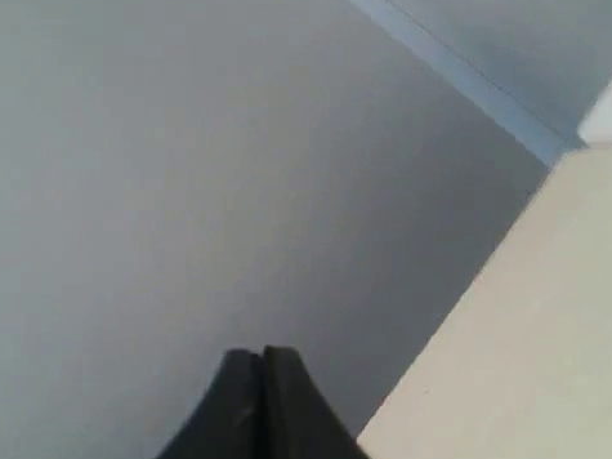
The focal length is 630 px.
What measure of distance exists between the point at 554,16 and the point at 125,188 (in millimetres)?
726

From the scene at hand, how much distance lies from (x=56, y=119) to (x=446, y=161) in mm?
580

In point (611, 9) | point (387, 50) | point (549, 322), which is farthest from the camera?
point (611, 9)

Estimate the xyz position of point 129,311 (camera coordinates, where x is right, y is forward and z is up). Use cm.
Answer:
(-25.0, 88.7, -11.6)

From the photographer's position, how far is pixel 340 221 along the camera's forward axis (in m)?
0.963

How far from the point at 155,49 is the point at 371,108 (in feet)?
1.085

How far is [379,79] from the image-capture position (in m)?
0.972

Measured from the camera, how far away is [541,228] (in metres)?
0.687

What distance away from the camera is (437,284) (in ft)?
3.282

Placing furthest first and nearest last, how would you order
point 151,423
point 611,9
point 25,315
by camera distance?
point 611,9, point 151,423, point 25,315

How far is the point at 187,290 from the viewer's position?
90.8 centimetres

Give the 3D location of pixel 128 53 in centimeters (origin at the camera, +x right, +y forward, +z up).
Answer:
(-24.7, 86.9, 24.4)

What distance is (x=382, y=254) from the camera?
38.56 inches

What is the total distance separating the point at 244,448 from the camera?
83mm

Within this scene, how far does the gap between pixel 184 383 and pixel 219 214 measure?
0.250 meters

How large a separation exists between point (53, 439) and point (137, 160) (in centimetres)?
40.1

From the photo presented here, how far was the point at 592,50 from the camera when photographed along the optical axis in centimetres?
106.2

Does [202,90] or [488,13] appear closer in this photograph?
[202,90]

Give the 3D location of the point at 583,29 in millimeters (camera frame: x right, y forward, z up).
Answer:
(443, 1057, 322)

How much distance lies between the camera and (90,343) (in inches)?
34.40

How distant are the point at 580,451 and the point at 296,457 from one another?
42.6 centimetres

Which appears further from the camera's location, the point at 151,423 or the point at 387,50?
the point at 387,50

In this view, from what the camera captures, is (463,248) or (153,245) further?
(463,248)
